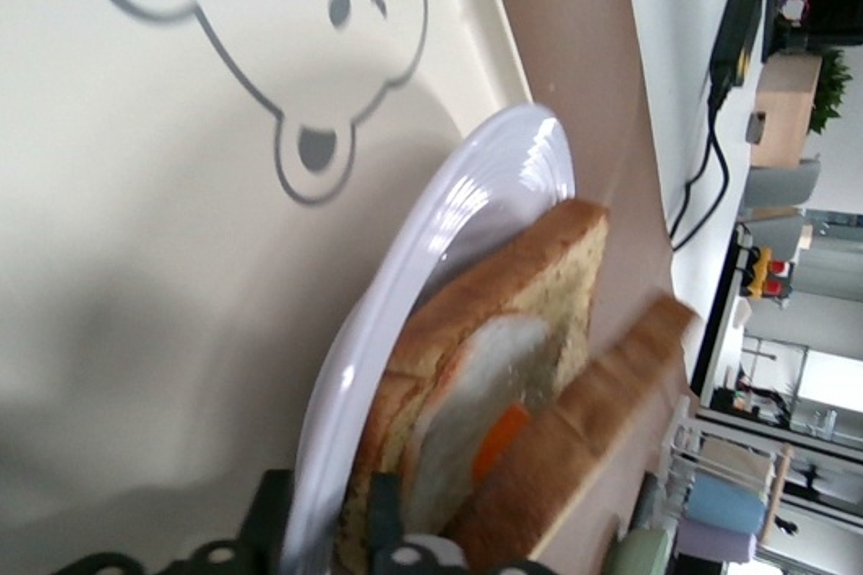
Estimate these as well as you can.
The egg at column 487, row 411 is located 7 cm from the end effector's fingertips.
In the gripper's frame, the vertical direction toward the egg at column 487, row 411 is up.
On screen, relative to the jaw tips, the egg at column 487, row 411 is higher.
